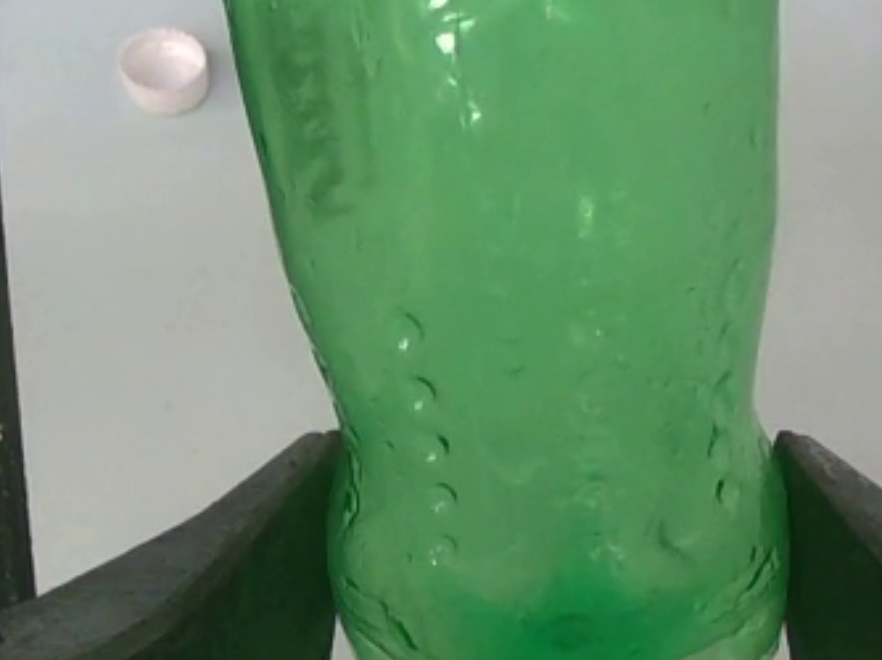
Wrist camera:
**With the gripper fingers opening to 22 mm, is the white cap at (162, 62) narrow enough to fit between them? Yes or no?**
no

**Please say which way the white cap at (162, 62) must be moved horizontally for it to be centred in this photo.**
right

